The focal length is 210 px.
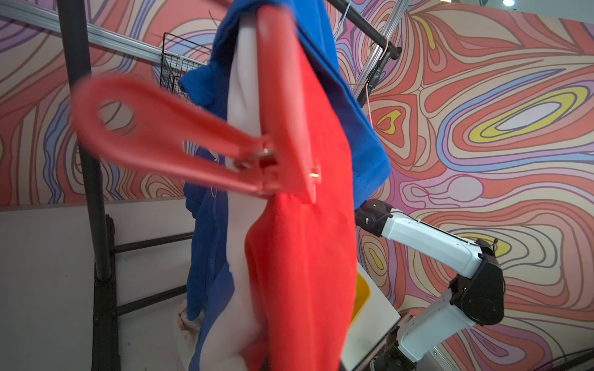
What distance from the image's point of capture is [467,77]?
27.06 inches

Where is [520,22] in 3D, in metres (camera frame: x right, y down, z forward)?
(0.637, -0.430, 0.595)

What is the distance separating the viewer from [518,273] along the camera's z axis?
60.6 cm

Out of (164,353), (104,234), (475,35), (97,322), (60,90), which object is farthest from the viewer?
(475,35)

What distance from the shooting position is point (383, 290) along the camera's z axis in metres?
0.915

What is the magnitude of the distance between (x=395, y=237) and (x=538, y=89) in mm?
575

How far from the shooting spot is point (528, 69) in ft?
1.919

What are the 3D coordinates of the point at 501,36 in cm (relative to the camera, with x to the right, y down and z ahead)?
(61.1, -41.3, 62.5)

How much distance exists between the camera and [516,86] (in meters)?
0.602

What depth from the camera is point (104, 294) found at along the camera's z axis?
0.446 meters

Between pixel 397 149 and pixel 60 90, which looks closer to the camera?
pixel 60 90

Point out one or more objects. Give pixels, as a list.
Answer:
- red-orange clothespin [180, 138]

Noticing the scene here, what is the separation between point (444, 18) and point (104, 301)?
1.241 metres

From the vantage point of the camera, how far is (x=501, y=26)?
62.3 cm

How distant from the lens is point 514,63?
1.981 feet

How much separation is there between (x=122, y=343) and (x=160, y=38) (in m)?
0.666

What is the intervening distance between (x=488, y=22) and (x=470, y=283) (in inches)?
29.12

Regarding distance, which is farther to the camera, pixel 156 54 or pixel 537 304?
pixel 537 304
